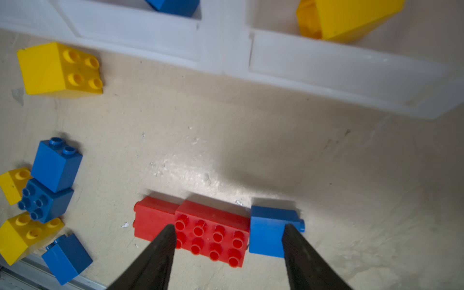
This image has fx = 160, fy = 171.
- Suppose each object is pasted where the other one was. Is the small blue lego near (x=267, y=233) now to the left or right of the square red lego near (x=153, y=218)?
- Left
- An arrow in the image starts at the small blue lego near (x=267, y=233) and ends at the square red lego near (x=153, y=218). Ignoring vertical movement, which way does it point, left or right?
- Left
